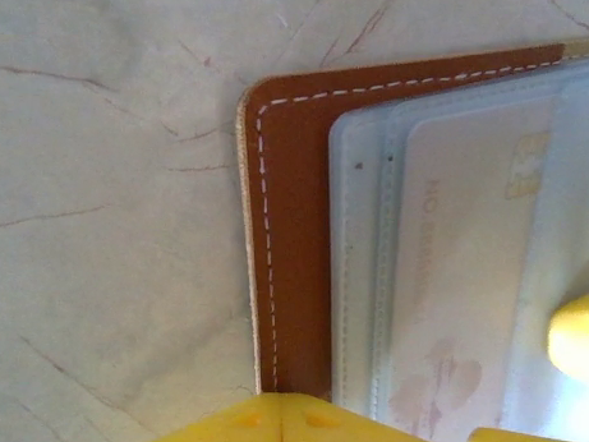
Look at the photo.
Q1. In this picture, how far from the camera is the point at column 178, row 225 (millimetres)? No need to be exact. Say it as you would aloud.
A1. Seventy-three millimetres

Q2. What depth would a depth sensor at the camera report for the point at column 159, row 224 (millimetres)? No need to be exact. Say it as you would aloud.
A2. Seventy-two millimetres

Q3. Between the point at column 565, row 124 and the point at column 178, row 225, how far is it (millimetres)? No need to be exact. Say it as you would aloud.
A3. Seventy millimetres

